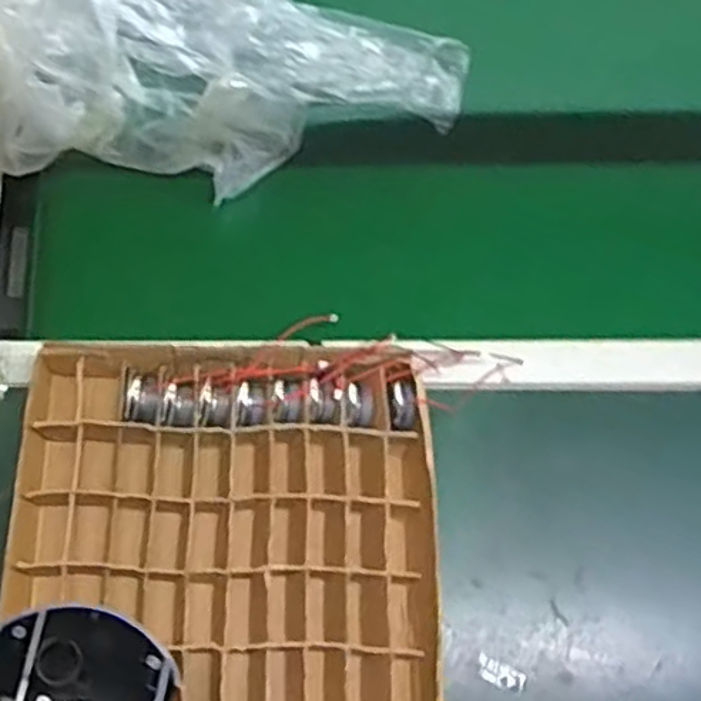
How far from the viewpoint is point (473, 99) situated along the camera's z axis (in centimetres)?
90.2

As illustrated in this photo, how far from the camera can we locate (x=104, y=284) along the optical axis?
86.7 centimetres

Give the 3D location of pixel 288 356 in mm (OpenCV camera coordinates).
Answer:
(-52, 7, 661)

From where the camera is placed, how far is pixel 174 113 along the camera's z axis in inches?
31.63

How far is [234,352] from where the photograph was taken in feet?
2.161

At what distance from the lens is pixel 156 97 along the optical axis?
2.640 feet

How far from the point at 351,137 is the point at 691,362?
1.309 feet

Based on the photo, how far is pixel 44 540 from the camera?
632 millimetres

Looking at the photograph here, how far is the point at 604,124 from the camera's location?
0.884m

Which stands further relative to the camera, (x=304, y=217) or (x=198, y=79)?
(x=304, y=217)

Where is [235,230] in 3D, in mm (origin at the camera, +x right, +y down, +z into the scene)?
(-130, -129, 911)

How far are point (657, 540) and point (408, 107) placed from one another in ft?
1.488

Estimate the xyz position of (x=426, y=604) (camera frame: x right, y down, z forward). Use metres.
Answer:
(0.054, 0.189, 0.606)

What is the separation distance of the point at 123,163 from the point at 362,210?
0.274 m

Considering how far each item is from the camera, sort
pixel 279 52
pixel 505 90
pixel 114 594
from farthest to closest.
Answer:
pixel 505 90 > pixel 279 52 > pixel 114 594

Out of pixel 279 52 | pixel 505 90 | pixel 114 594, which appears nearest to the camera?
pixel 114 594

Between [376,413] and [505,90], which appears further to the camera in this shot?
[505,90]

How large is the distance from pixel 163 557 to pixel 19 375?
20.7 centimetres

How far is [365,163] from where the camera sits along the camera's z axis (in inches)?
36.00

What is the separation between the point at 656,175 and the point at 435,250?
21.9 cm

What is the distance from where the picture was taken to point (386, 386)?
0.664m

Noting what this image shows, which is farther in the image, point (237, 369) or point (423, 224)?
point (423, 224)

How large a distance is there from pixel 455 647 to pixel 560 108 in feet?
1.778
